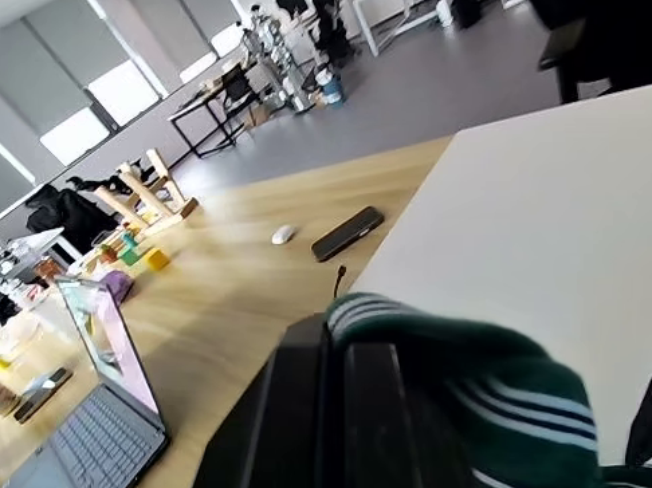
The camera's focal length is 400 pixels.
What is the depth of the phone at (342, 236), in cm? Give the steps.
Physical size ≈ 13.7 cm
Edge pixels: (314, 256), (378, 212)
Size in pixels = sqrt((378 - 314)^2 + (256 - 212)^2) = 78 px
Depth = focal length * physical size / size in pixels = 400 * 13.7 / 78 = 70.3 cm
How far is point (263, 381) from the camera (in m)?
0.076
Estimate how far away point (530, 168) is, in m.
0.586
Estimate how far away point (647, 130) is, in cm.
52.3
